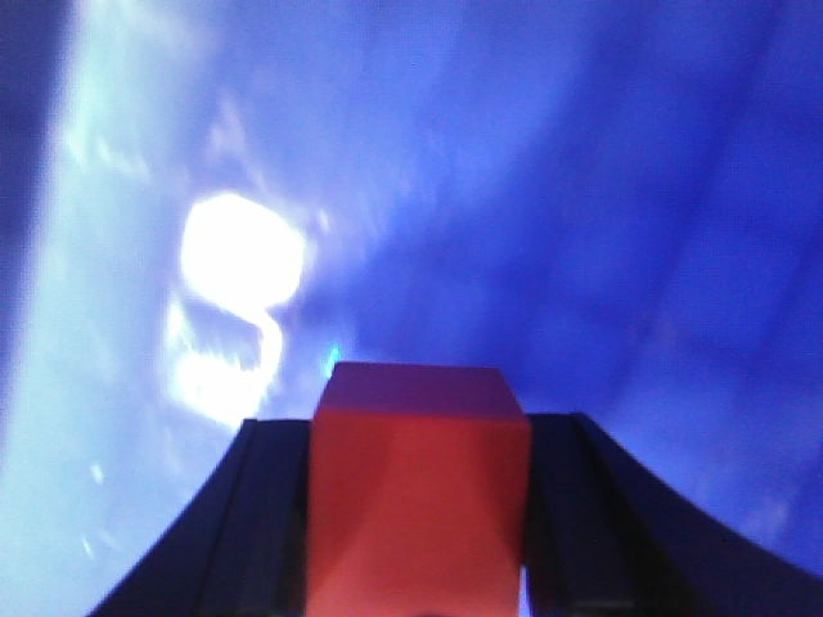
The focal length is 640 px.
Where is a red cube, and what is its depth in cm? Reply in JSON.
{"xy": [419, 483], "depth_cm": 9.8}
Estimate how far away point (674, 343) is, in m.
0.188
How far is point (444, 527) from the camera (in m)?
0.097
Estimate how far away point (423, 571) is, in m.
0.096
